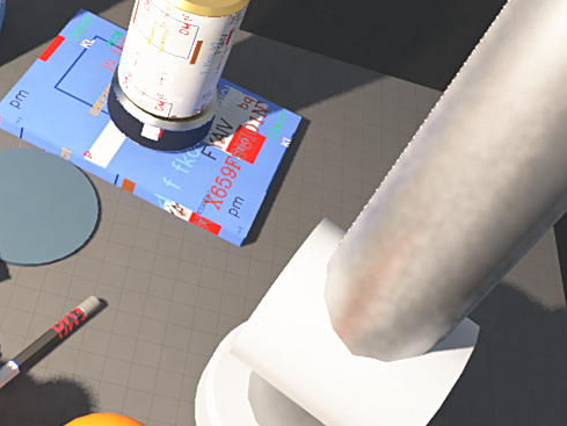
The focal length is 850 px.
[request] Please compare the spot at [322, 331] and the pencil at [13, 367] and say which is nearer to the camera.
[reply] spot at [322, 331]
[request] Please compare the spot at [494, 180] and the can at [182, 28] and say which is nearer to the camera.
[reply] spot at [494, 180]
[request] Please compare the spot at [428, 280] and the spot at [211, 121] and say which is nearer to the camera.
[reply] spot at [428, 280]
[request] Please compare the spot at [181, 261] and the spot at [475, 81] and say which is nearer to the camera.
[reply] spot at [475, 81]
